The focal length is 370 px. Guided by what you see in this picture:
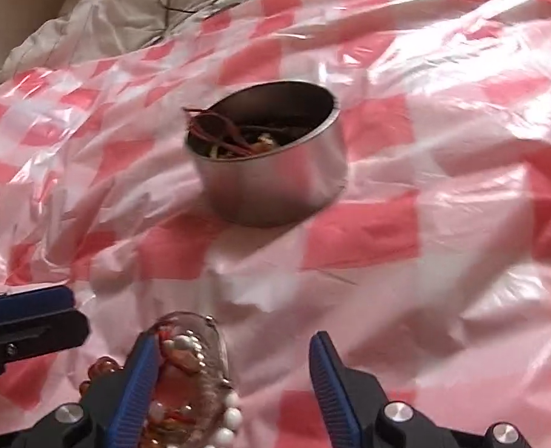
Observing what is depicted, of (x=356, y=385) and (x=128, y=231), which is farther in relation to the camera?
(x=128, y=231)

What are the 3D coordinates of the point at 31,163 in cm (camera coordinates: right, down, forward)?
(-30.1, -8.2, 38.9)

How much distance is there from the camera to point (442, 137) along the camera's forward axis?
19.4cm

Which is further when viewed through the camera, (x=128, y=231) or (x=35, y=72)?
(x=35, y=72)

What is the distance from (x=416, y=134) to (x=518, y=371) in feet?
0.51

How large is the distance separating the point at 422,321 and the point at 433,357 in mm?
15

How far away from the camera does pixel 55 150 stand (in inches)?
16.44

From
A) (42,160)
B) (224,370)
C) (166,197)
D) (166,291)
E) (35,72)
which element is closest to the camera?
(224,370)

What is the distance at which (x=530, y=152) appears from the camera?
150 millimetres

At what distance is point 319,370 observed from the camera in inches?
4.03

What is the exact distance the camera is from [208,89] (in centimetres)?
33.4

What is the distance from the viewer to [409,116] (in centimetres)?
23.4

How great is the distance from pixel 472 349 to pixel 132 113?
390 mm

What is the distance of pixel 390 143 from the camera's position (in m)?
0.23

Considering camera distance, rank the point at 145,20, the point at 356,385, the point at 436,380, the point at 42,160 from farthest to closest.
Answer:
the point at 145,20
the point at 42,160
the point at 436,380
the point at 356,385

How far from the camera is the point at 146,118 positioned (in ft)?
1.10

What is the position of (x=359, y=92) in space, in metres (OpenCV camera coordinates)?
(0.067, -0.102, 0.274)

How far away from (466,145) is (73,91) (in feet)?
1.91

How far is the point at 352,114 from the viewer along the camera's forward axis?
263 mm

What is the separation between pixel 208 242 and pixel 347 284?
0.09m

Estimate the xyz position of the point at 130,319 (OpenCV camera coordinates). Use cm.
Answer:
(-8.8, 5.8, 20.9)

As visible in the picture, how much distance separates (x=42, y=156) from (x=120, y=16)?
0.42m
